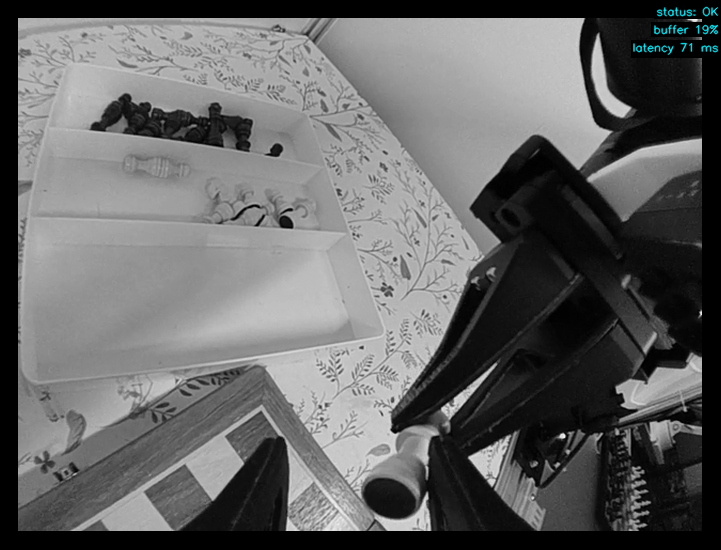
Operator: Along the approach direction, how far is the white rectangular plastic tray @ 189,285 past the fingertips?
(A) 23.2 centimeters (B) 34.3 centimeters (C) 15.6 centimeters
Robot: C
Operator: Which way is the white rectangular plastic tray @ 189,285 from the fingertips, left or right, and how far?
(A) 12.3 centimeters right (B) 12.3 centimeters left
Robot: B
